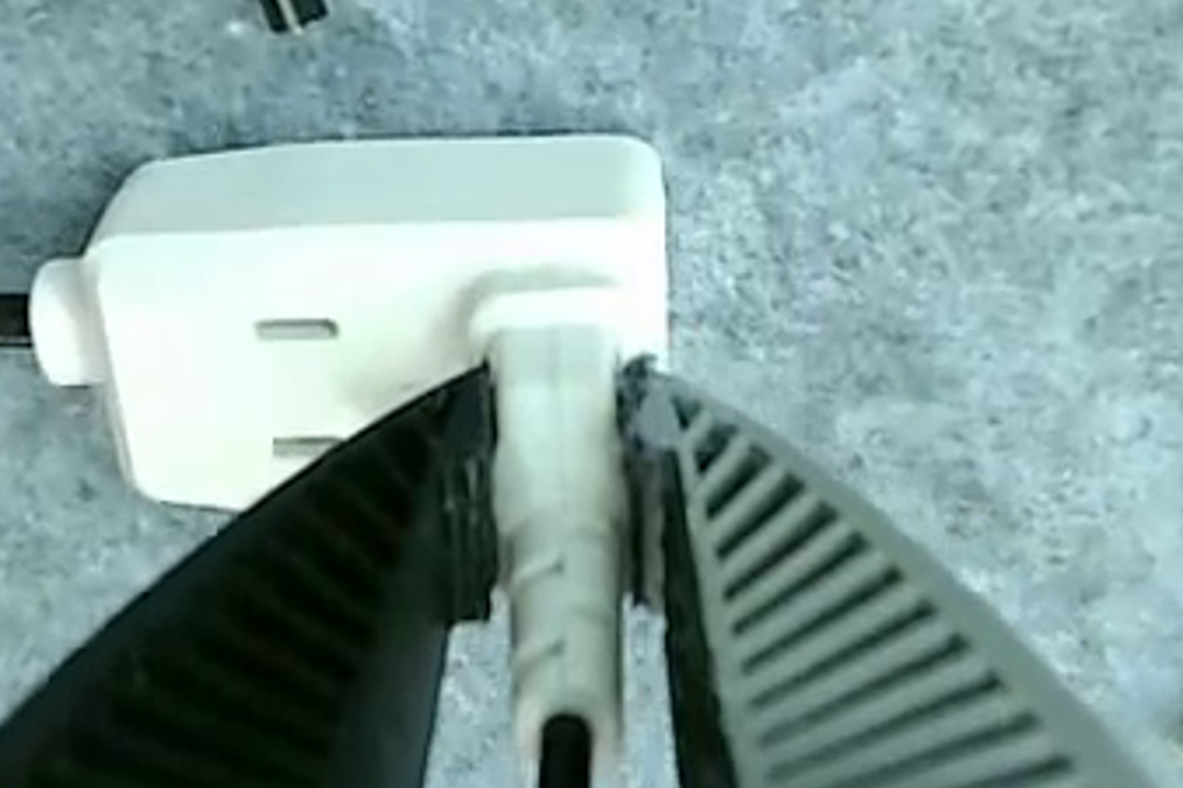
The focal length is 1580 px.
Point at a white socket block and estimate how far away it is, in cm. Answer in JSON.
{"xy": [271, 295], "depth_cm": 13.4}
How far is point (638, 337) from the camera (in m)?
0.133
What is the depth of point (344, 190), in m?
0.136
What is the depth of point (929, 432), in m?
0.157
